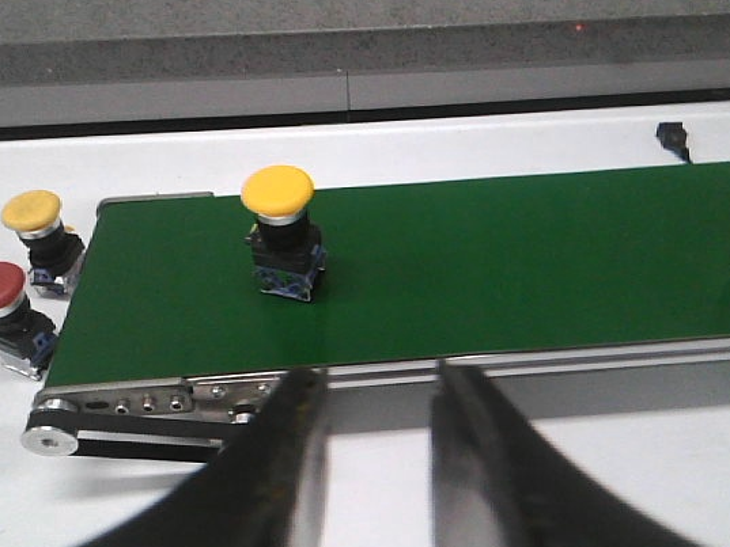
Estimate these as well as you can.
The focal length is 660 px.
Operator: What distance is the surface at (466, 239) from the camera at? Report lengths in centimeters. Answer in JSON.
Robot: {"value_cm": 42.7}
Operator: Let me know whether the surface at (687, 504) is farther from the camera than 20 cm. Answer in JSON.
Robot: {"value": true}
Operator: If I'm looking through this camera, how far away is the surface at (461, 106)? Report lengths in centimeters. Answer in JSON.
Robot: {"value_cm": 63.9}
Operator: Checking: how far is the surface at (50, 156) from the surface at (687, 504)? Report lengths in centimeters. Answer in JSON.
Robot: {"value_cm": 57.4}
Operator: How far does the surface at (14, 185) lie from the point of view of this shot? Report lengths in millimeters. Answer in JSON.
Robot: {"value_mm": 587}
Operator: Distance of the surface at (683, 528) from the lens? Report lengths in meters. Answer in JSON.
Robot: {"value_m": 0.365}
